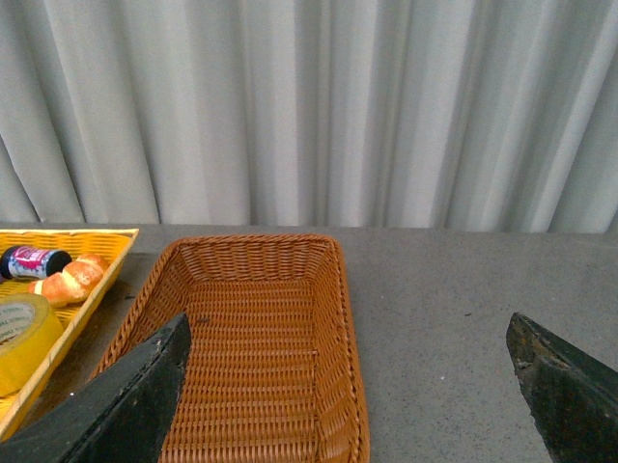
From the viewpoint of this photo, point <402, 357> is 44cm away.
A straight line from point <113, 25> to point <400, 366> would be 61cm long.
Seen from the camera, point <563, 216> lies at a depth of 70cm.
distance from point <207, 56> to point <563, 216> is roughly 67cm
Looking through the camera, point <113, 25> is about 56cm away.
From the lens, point <207, 56> is about 57cm away.
The 3D distance between point <536, 306> and point <402, 357> comes to 23cm.
Along the camera's viewing axis, point <536, 306> is 53cm out.
